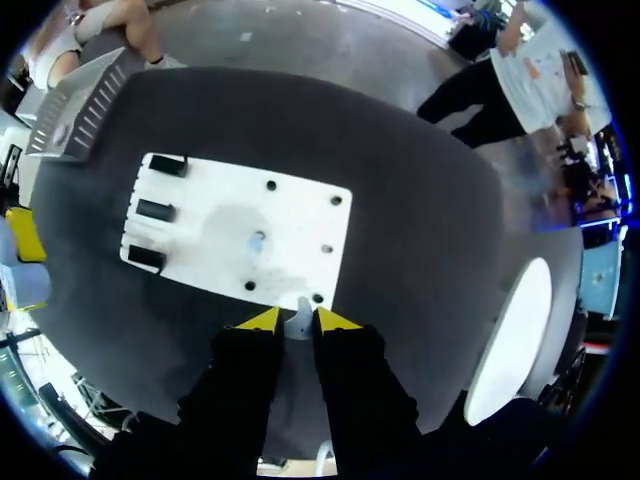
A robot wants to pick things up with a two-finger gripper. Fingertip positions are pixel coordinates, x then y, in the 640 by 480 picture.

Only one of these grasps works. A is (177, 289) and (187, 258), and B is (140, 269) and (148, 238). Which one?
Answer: B

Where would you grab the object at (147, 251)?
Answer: [[149, 272], [155, 240]]

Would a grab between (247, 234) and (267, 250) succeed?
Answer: Yes

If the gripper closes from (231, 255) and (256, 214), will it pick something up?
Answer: No

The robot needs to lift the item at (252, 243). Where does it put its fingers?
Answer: [[240, 240], [271, 244]]

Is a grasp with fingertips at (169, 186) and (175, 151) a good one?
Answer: Yes

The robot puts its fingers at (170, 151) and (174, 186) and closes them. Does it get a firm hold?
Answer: Yes

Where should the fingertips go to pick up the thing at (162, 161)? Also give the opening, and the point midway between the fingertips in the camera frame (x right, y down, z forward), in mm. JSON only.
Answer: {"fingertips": [[167, 184], [176, 153]], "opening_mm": 43, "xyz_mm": [-174, -83, 223]}

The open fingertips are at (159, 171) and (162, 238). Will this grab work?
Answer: No

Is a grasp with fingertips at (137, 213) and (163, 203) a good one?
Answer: No

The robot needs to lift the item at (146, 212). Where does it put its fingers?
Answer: [[155, 228], [162, 195]]

